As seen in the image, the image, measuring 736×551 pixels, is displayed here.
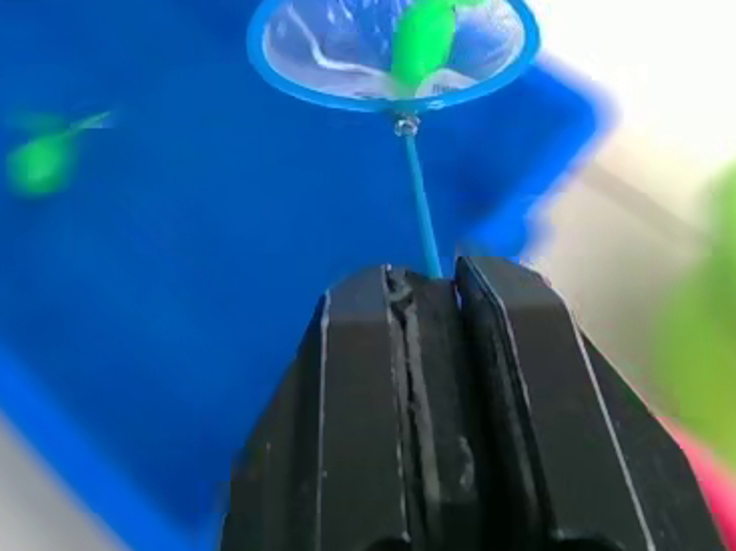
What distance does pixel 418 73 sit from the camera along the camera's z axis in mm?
193

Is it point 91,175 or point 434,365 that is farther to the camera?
point 91,175

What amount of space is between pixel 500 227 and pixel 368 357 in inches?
6.91

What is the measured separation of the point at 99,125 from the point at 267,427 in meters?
0.263

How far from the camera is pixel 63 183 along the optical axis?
0.286 metres

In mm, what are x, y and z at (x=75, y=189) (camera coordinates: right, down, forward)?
(-106, -31, 285)

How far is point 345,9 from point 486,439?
0.155 metres

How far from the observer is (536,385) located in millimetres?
65

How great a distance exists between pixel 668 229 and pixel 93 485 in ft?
0.753

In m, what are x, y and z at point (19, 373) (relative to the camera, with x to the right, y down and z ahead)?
(-0.086, 0.024, 0.198)

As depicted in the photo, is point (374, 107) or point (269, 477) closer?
point (269, 477)

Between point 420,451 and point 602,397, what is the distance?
0.63 inches

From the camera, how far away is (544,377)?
66 millimetres

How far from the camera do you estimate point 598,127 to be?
25.0 cm

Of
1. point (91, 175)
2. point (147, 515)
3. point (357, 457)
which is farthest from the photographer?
point (91, 175)

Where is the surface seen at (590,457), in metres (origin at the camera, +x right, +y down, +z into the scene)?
(0.017, 0.014, 0.061)

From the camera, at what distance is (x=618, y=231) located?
0.304 metres

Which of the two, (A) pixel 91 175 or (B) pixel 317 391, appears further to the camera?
(A) pixel 91 175

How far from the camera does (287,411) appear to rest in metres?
0.066

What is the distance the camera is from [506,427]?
0.065 meters

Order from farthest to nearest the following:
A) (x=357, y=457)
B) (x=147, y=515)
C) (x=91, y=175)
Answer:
(x=91, y=175)
(x=147, y=515)
(x=357, y=457)

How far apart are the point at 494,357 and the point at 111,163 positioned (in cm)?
25.0

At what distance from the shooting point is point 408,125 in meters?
0.204
